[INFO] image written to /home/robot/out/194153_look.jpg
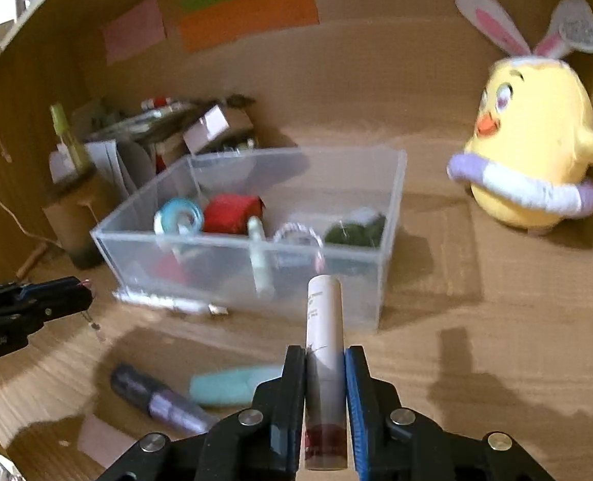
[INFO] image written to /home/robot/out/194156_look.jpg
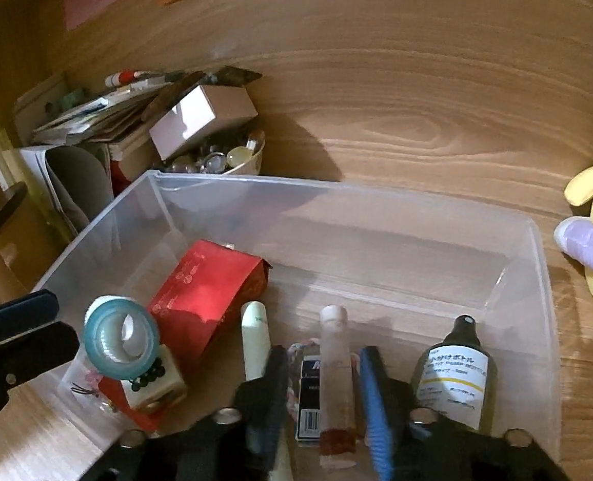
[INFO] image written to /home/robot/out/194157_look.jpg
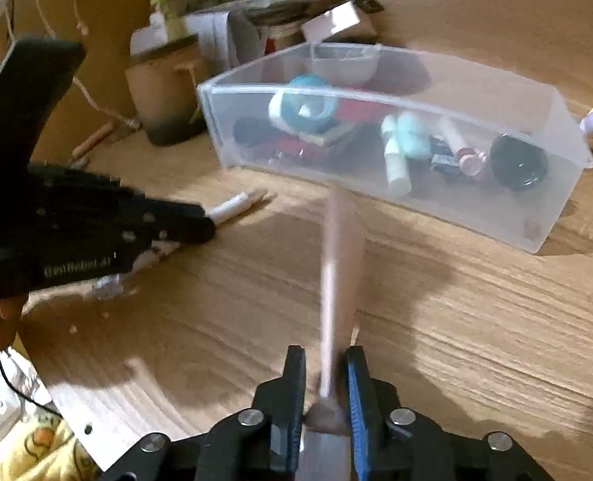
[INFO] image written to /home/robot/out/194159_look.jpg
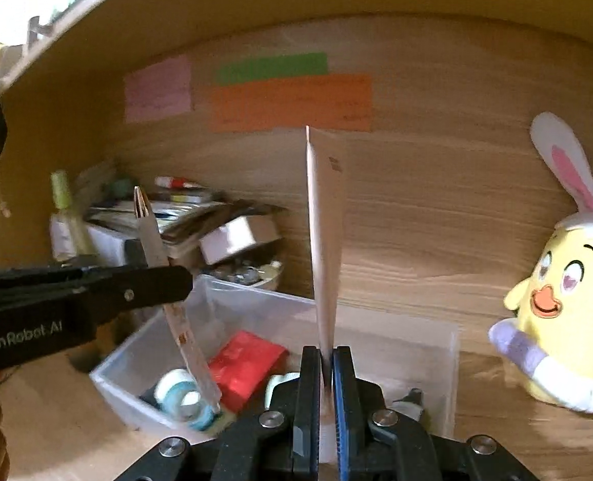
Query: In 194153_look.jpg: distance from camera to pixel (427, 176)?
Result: Depth: 0.388 m.
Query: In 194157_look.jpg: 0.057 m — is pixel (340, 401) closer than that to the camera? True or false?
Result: False.
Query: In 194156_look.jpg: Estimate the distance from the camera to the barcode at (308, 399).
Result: Looks like 0.138 m.
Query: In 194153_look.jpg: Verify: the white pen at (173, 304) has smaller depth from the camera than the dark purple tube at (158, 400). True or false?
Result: False.
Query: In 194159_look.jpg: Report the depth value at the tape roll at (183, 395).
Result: Roughly 0.203 m.
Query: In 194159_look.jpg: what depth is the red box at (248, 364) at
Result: I'd estimate 0.271 m.
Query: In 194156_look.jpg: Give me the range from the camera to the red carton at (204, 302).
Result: Roughly 0.181 m from the viewpoint.
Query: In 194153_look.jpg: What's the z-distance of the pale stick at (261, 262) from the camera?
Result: The depth is 0.198 m.
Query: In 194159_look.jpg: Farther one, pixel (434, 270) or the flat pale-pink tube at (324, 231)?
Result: I think pixel (434, 270).
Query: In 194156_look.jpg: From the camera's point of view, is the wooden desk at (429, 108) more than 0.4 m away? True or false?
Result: False.
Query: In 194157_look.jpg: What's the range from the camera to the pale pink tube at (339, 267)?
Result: Around 0.134 m.
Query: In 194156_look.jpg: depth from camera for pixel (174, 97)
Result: 0.233 m.
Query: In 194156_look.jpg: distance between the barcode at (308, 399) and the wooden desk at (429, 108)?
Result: Roughly 0.234 m.
